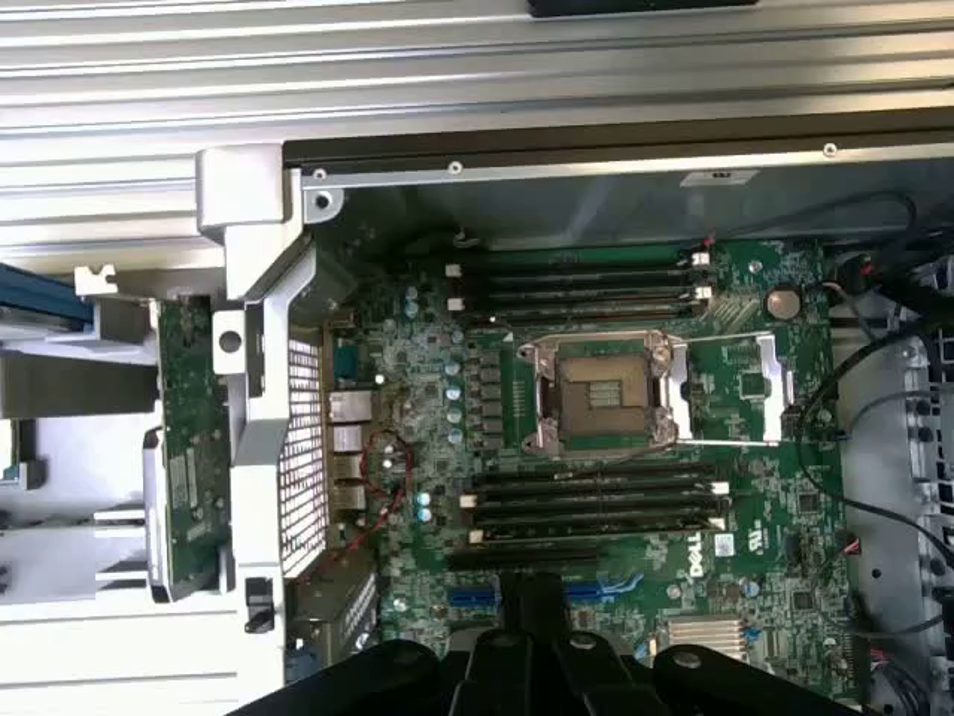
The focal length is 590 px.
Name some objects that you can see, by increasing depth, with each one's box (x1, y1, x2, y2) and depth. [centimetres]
black cable: [714, 189, 918, 240], 27.4 cm
black cable: [918, 330, 944, 383], 35.4 cm
green motherboard: [332, 242, 856, 700], 35.4 cm
black cable: [872, 195, 954, 277], 36.7 cm

